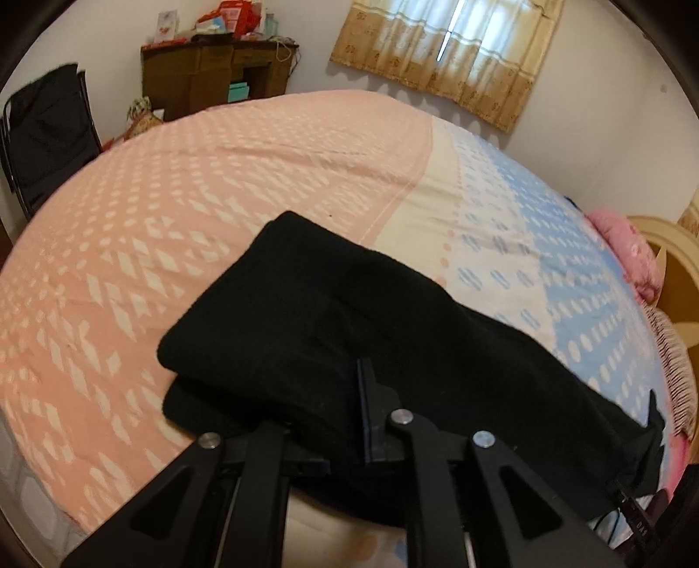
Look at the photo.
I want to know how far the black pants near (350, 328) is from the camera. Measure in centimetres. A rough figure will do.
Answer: 13 centimetres
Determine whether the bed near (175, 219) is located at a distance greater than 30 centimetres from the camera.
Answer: no
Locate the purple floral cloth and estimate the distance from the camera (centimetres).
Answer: I can't tell, because I don't see any purple floral cloth.
